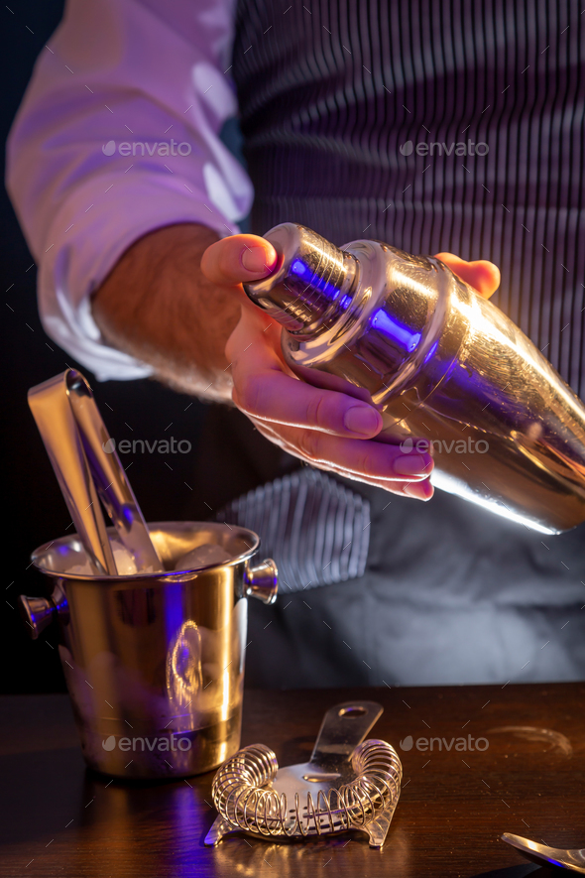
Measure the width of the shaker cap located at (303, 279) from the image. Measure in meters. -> Just about 0.045 m.
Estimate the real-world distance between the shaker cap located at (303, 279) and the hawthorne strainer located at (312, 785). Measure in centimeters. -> About 24.7 cm, straight-line.
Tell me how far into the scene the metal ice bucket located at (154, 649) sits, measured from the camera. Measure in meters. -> About 0.547 m.
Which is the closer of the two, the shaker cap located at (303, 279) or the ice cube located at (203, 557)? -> The shaker cap is closest.
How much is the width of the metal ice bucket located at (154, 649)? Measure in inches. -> Something like 5.1 in.
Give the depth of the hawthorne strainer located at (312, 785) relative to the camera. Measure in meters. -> It's roughly 0.534 m from the lens.
